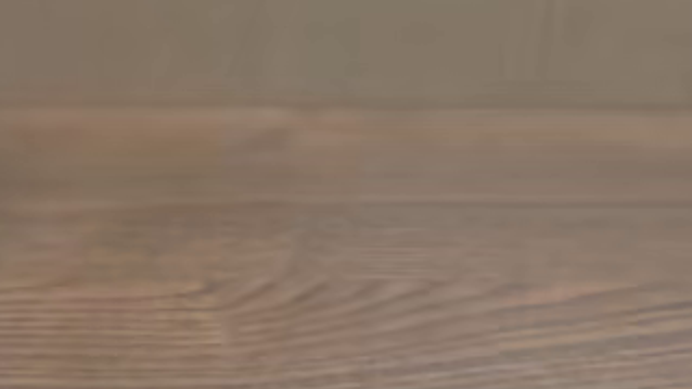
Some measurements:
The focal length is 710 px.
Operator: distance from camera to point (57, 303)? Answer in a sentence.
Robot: From where the picture was taken, point (57, 303) is about 395 millimetres away.
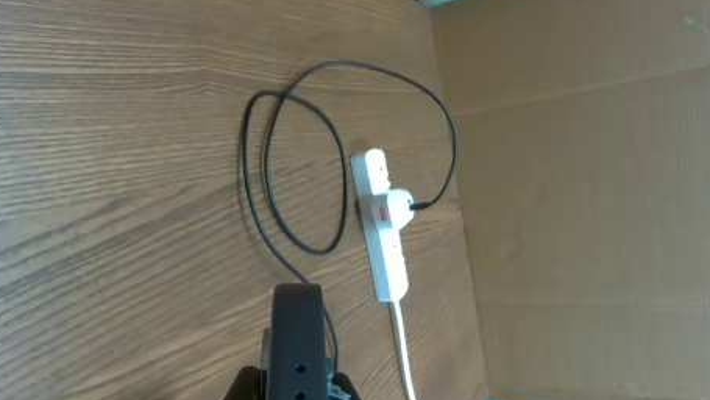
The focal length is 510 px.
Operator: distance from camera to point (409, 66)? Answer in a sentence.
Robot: From where the picture was taken, point (409, 66) is about 894 millimetres away.
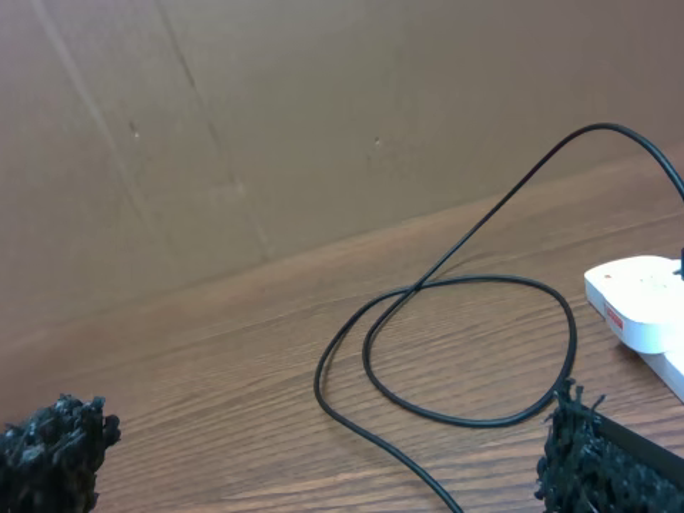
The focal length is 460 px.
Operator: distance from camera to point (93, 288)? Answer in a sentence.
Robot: From where the picture was taken, point (93, 288) is about 704 millimetres away.
